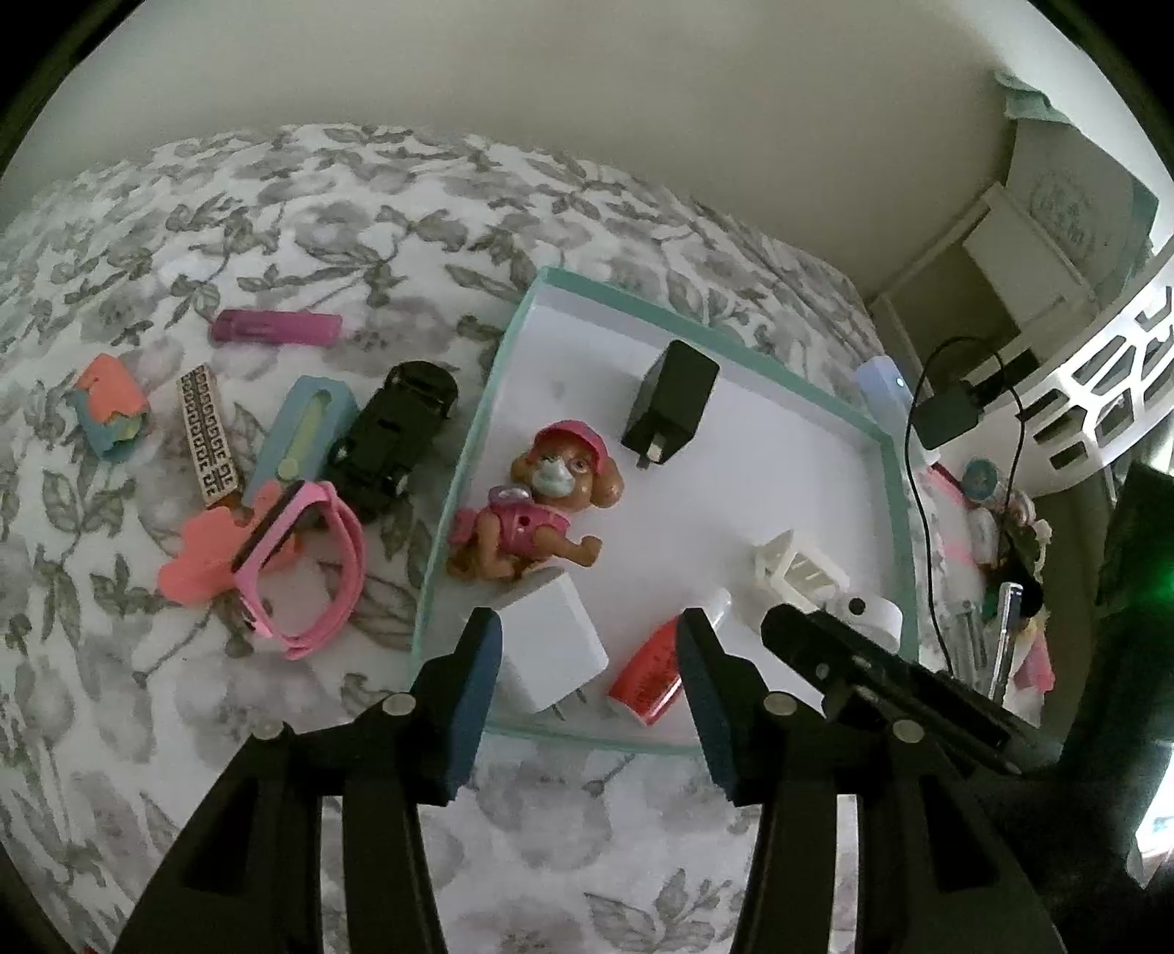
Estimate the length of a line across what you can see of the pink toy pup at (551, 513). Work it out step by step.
Real size ~ 7.1 cm
Endpoints: (490, 581), (608, 452)
Size in the image = sqrt((608 - 490)**2 + (581 - 452)**2) = 175 px
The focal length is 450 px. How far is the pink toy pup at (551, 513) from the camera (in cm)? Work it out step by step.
Distance = focal length * real size / size in the image = 450 * 7.1 / 175 = 18.3 cm
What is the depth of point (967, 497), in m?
0.406
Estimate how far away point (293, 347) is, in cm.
19.3
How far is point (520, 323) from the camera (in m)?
0.235
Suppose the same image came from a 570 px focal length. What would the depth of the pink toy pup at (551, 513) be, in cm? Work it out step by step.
Distance = focal length * real size / size in the image = 570 * 7.1 / 175 = 23.1 cm
